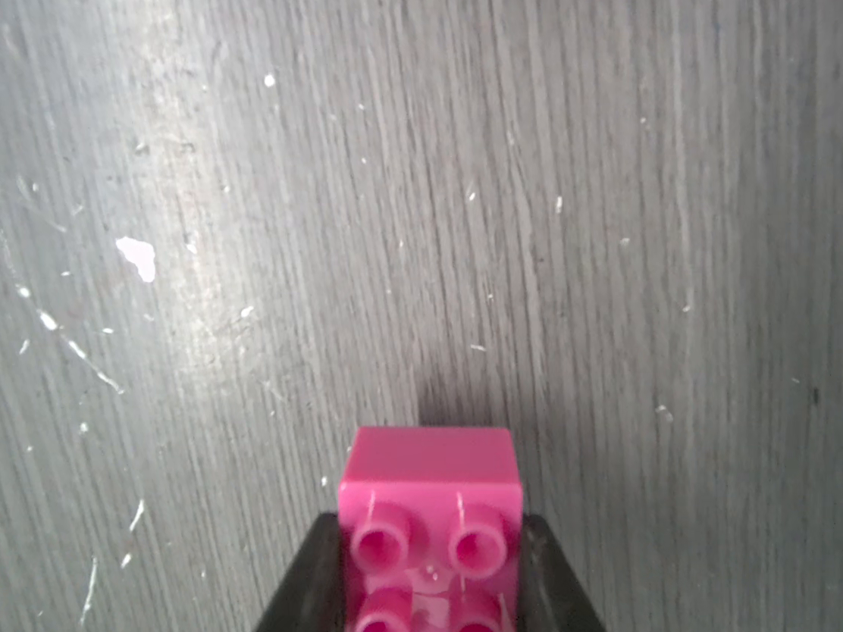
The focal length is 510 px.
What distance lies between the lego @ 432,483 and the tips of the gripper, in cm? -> 1.7 cm
